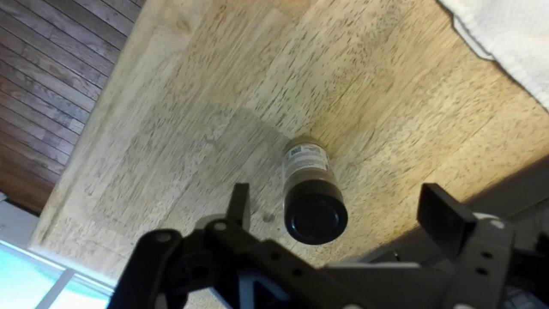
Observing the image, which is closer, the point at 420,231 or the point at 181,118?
the point at 181,118

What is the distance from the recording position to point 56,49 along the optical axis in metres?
1.166

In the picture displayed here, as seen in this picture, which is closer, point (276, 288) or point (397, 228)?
point (276, 288)

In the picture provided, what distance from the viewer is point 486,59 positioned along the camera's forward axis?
0.264m

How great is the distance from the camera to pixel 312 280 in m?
0.081

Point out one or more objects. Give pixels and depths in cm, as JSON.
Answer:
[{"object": "spice shaker", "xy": [315, 191], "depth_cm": 21.2}]

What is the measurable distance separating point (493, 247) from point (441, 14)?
0.721ft

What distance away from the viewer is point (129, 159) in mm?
314

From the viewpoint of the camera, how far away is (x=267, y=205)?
1.103ft

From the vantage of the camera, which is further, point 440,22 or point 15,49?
point 15,49

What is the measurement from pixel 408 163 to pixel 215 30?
0.218 meters

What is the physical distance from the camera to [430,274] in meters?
0.093

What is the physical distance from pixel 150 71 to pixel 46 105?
4.229ft

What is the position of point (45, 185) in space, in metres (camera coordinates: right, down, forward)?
(-1.064, 0.131, 1.446)

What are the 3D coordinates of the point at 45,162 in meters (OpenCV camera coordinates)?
(-1.022, 0.026, 1.389)

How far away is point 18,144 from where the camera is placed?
135.4 centimetres

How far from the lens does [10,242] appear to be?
1358mm
